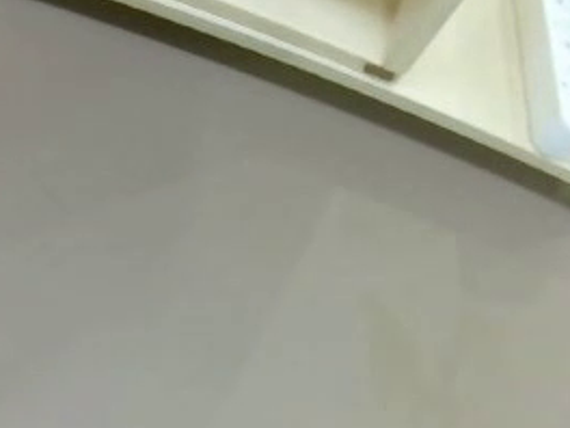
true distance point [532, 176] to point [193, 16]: 29.1 cm
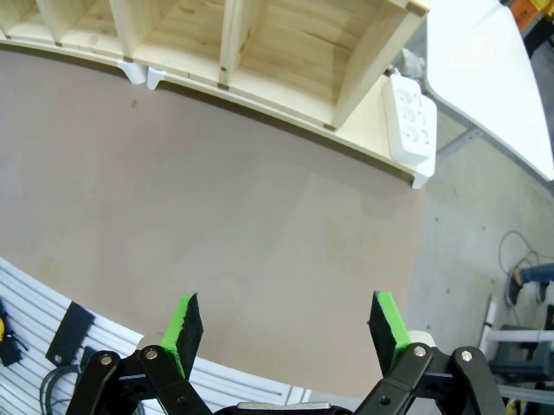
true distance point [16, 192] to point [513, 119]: 130.7 cm
